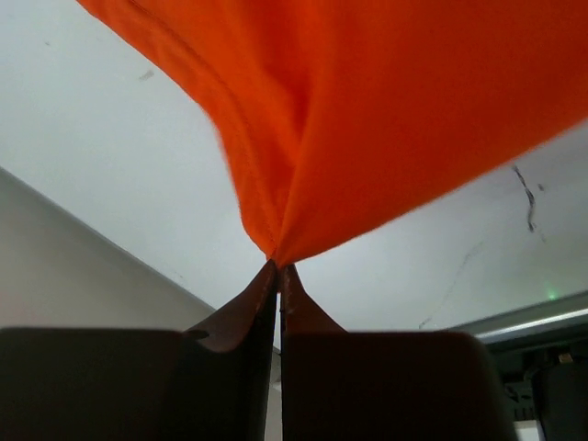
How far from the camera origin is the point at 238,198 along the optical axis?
0.732 ft

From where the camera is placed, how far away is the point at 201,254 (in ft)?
0.925

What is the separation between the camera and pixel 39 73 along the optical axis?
20.5 cm

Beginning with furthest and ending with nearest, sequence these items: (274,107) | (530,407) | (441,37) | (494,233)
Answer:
(530,407) → (494,233) → (274,107) → (441,37)

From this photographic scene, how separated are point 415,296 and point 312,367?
8.70 inches

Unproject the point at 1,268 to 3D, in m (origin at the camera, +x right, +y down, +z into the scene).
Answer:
(-0.254, 0.039, 0.309)

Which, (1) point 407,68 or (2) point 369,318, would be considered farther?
(2) point 369,318

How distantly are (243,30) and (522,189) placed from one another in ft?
0.455

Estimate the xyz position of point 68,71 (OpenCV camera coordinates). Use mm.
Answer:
(-124, -84, 197)

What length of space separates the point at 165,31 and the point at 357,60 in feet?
0.275

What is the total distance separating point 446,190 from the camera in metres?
0.170

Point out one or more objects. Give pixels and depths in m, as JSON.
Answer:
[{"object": "cloth", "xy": [386, 111], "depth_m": 0.144}]

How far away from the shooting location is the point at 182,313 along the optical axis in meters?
0.378

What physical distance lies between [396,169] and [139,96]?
141 millimetres

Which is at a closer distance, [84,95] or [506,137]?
[506,137]

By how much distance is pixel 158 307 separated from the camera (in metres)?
0.367

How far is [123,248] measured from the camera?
31.8cm

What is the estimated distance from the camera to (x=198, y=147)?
0.205m
